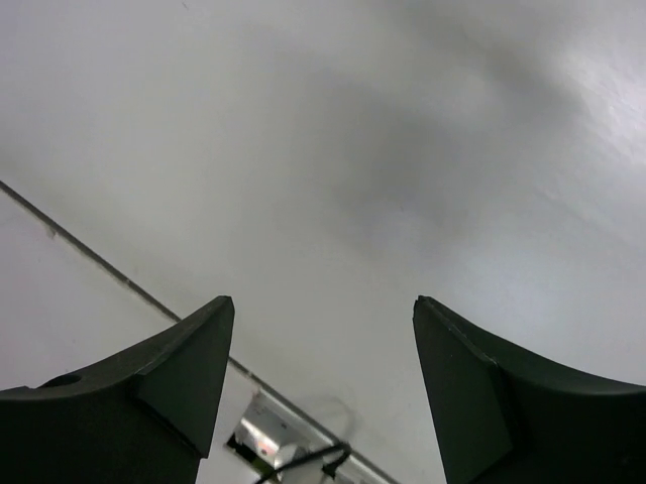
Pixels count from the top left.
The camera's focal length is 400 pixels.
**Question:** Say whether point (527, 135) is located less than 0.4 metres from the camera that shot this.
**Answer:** Yes.

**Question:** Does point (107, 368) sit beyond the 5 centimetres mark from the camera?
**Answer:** Yes.

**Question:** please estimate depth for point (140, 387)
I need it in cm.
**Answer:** 7.5 centimetres.

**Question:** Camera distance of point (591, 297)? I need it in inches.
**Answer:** 9.6 inches.

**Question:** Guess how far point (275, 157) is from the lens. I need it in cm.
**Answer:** 29.1 centimetres.

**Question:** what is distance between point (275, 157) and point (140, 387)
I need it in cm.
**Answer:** 23.5 centimetres.

